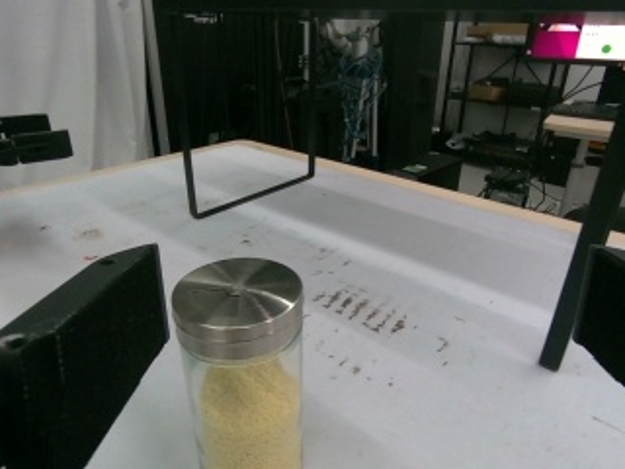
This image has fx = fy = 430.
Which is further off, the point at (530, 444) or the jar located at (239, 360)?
The point at (530, 444).
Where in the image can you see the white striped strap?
Not in the image.
